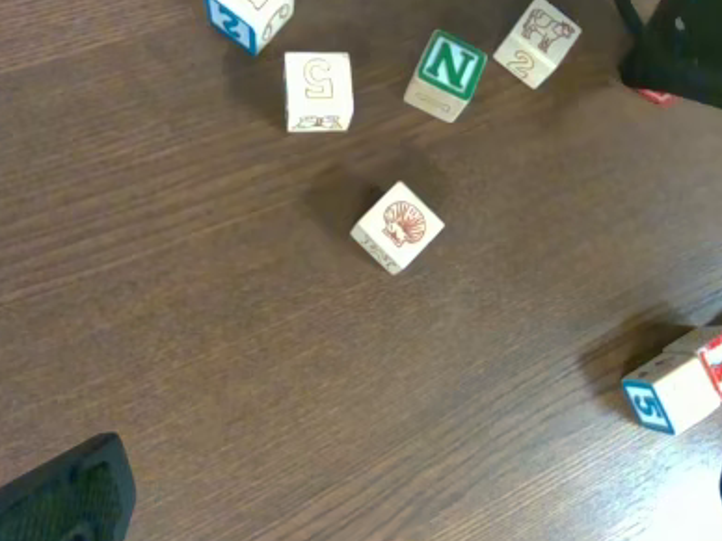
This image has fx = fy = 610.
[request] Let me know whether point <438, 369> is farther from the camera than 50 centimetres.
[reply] no
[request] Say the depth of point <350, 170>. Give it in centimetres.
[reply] 31.3 centimetres
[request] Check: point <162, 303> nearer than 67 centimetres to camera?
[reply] yes
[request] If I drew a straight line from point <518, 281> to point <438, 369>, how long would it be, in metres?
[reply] 0.064 metres
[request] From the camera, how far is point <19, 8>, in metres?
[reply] 0.302 metres
